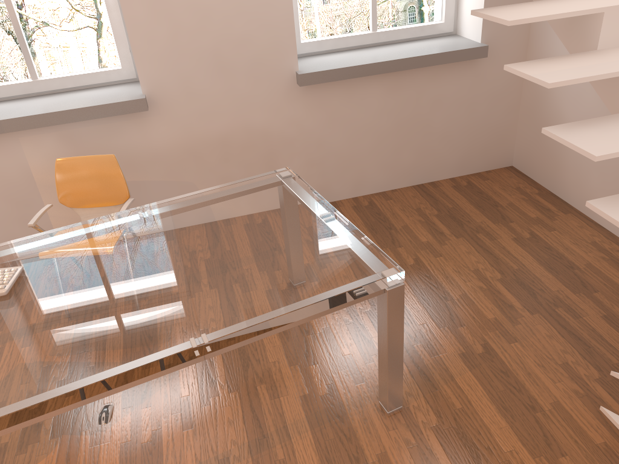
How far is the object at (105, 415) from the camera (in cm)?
245.9
